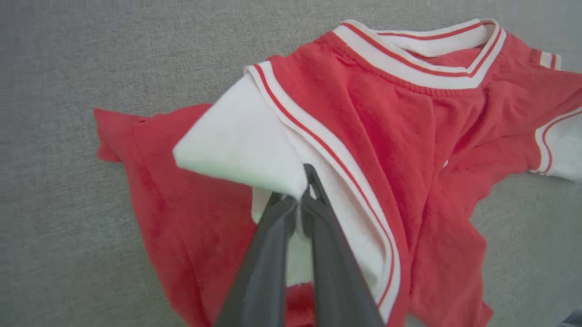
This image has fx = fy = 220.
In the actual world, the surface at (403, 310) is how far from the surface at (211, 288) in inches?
4.6 inches
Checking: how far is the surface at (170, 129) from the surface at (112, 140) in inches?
1.2 inches
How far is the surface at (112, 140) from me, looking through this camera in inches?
4.6 inches
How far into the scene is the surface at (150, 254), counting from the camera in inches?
4.5 inches
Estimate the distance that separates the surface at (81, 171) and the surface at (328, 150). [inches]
5.4 inches
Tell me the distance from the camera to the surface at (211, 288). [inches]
4.6 inches
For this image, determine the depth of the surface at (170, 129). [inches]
4.9 inches
